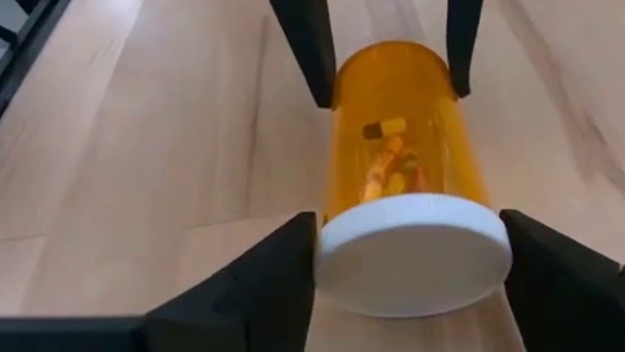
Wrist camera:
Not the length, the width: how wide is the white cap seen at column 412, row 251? 4.1 centimeters
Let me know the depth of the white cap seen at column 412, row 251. 9.0 centimeters
